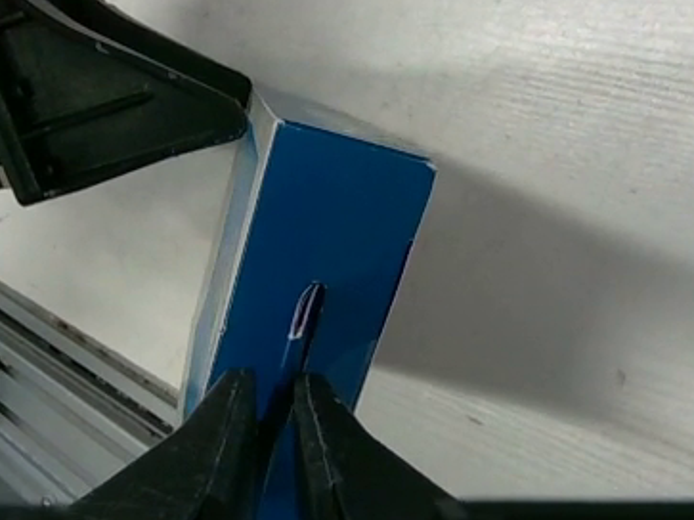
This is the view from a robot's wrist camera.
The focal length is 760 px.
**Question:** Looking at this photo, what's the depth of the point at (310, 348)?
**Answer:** 155 millimeters

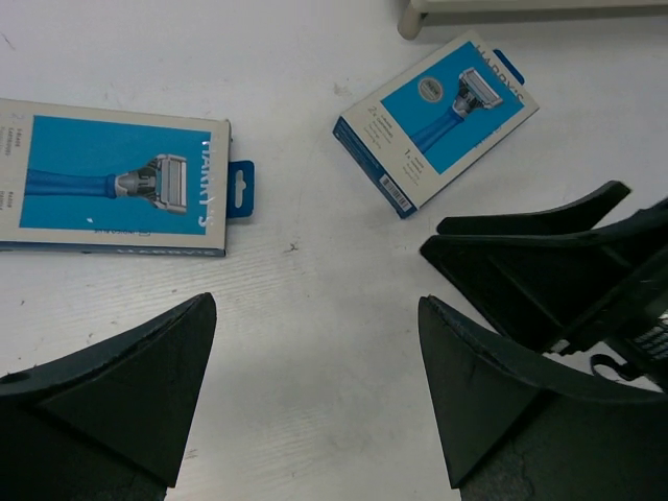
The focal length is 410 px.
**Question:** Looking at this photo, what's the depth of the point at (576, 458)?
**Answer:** 57 millimeters

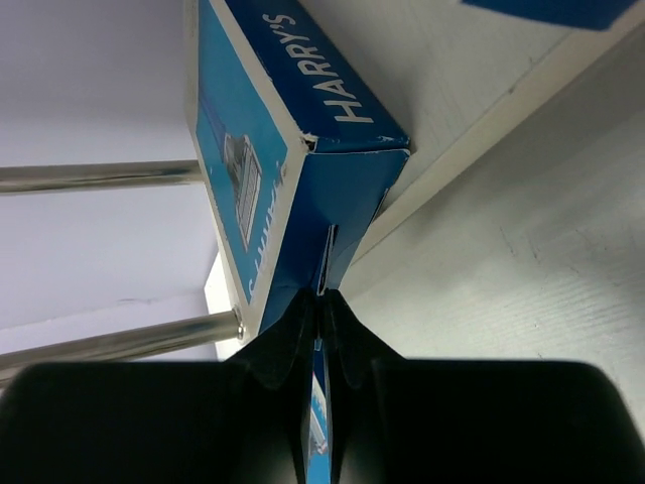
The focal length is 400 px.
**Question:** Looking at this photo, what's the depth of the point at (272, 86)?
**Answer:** 118 millimeters

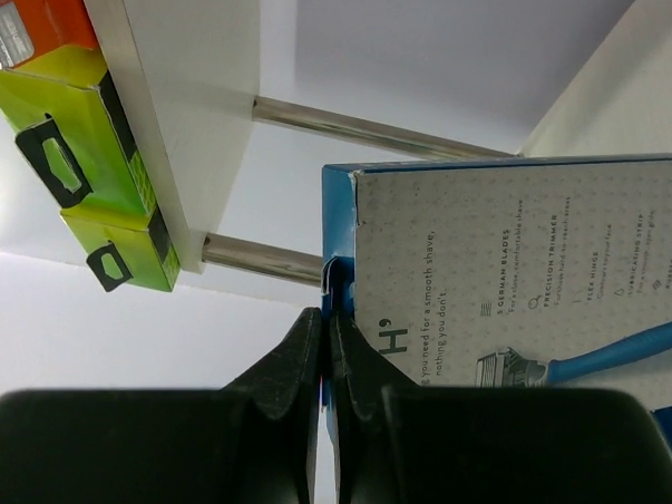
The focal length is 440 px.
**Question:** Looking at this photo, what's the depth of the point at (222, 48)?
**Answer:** 281 millimeters

